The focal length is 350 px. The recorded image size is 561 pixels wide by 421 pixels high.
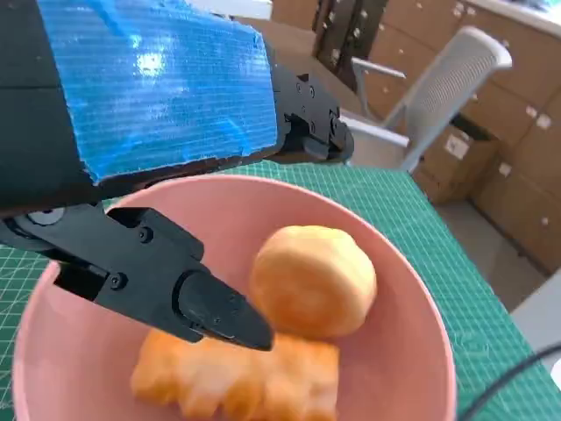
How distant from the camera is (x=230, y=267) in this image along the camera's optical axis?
256 mm

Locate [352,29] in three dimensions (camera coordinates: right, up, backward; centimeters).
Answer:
(58.9, 147.1, -274.2)

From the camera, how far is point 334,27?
9.717 ft

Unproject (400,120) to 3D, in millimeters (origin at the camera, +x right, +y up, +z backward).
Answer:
(439, 335, -1248)

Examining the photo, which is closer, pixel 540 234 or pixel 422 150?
pixel 422 150

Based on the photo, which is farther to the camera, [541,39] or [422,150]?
[541,39]

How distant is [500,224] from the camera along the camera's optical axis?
168.1cm

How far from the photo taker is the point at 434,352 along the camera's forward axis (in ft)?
0.560

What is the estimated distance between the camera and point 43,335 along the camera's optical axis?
0.143m

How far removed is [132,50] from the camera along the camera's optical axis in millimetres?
63

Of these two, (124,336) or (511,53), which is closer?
(124,336)

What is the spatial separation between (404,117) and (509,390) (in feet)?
3.643

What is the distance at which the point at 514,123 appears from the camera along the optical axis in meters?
1.591

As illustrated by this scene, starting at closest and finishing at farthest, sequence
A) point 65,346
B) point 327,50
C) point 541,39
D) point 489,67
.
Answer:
point 65,346
point 489,67
point 541,39
point 327,50

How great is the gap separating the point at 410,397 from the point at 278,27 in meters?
4.067

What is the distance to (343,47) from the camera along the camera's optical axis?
287.3cm

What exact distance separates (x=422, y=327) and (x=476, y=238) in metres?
1.697

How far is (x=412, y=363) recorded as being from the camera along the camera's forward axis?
18.2 cm

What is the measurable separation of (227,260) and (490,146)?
1.730 m

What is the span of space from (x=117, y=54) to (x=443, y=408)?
0.574ft

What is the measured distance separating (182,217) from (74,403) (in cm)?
11.4

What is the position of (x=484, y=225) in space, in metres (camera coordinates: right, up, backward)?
(1.039, -0.067, -1.730)

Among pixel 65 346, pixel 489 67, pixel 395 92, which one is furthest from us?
pixel 395 92
